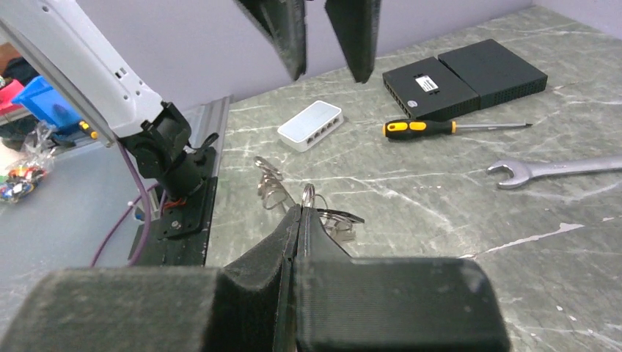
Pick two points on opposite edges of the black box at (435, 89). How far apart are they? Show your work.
Real size ~ 10.7 cm
Edge pixels: (397, 102), (462, 80)
Size in the image = sqrt((462 - 397)**2 + (102 - 80)**2) = 69 px
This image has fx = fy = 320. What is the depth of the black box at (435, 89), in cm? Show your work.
Distance from the camera = focal length * real size / size in the image = 320 * 10.7 / 69 = 49.6 cm
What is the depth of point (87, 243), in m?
0.52
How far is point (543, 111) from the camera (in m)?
0.45
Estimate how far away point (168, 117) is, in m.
0.45
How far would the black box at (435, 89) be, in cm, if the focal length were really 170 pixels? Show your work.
Distance from the camera = focal length * real size / size in the image = 170 * 10.7 / 69 = 26.4 cm
